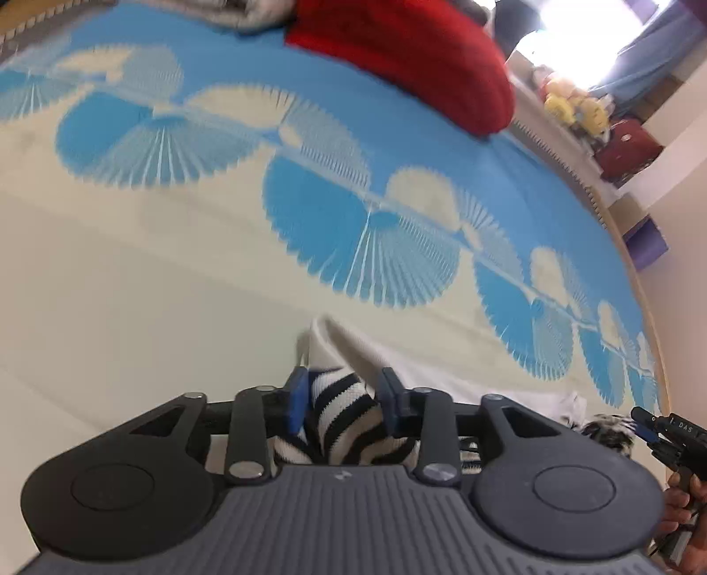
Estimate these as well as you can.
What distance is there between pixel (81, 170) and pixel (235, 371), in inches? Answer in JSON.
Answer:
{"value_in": 9.8}
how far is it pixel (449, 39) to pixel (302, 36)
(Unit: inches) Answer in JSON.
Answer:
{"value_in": 12.0}
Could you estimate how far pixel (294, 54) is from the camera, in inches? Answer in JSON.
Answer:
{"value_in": 20.2}
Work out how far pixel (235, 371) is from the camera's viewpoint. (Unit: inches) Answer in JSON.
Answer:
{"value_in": 8.6}
